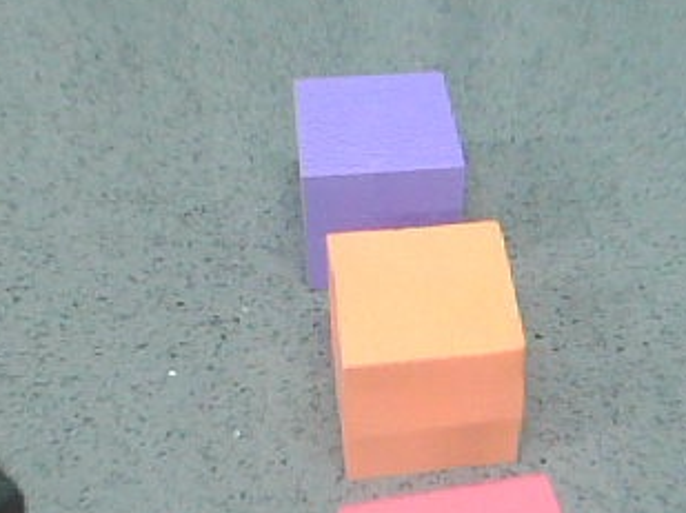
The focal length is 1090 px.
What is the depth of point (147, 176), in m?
0.482
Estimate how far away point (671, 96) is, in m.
0.534
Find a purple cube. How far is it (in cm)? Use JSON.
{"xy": [378, 136], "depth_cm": 41.0}
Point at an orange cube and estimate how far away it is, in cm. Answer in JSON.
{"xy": [427, 329], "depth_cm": 33.9}
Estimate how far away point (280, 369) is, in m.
0.407
